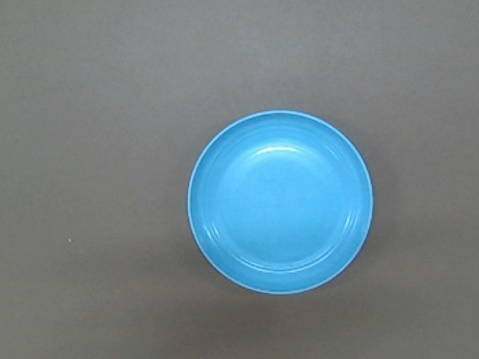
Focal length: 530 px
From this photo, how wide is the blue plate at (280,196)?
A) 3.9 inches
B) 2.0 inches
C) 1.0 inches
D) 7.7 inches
D)

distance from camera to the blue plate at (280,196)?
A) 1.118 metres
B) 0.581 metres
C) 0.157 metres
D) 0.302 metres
B)

